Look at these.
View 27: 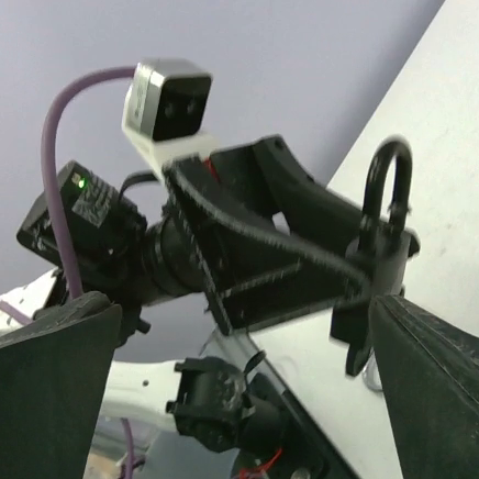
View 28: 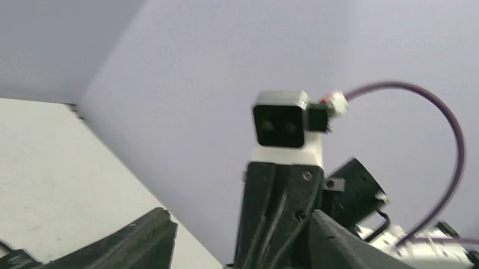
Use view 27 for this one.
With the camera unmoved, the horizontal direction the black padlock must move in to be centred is left.
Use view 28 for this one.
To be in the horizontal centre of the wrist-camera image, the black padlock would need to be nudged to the right.
